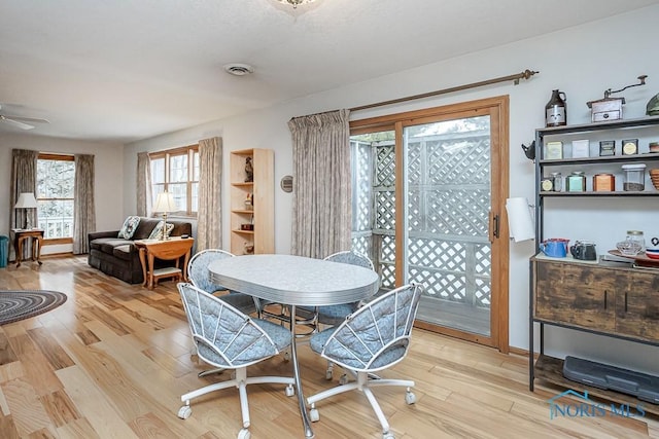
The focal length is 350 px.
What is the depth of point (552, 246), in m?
2.21
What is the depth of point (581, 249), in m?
2.12
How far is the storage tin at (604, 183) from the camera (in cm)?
216.4
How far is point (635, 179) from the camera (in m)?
2.09
